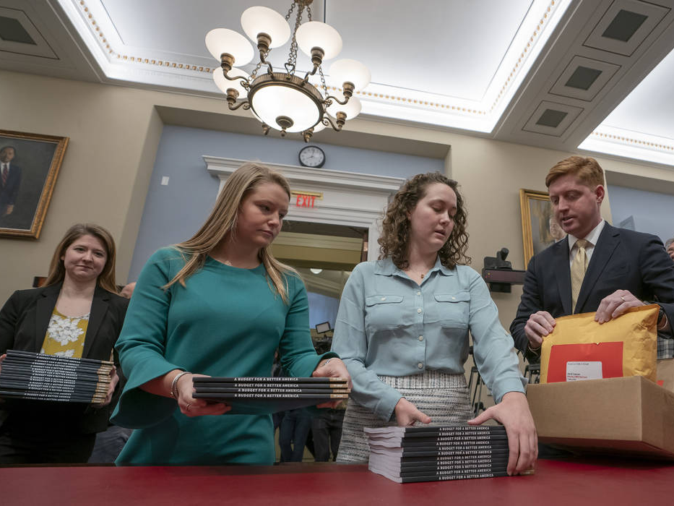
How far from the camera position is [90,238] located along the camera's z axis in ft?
6.80

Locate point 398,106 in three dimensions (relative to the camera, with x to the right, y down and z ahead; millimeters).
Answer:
(736, -1745, 4887)

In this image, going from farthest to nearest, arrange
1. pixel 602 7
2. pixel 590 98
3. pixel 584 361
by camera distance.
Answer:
pixel 590 98 → pixel 602 7 → pixel 584 361

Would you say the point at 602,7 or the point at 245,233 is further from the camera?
the point at 602,7

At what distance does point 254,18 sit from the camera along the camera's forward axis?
270cm

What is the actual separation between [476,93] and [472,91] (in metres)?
0.06

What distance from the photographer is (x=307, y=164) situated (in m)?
4.94

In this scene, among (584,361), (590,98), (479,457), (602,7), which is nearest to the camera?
(479,457)

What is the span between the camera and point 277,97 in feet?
9.99

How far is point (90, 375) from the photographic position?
1.40 meters

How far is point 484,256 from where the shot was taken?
4.62m

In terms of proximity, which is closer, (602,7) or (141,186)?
(602,7)

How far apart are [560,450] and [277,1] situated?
13.6ft

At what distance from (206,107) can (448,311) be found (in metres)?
4.29

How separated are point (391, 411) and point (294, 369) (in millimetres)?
269

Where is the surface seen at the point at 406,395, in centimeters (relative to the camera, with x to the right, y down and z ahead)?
(19, 39, 113)

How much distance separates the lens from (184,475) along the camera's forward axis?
0.71 meters

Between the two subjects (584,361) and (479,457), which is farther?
(584,361)

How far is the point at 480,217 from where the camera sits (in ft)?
15.6

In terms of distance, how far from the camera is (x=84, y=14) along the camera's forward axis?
12.9 ft

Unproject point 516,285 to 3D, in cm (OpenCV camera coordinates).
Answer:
(203, 37, 460)

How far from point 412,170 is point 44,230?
13.4 feet

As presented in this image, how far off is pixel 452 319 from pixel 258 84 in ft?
7.90
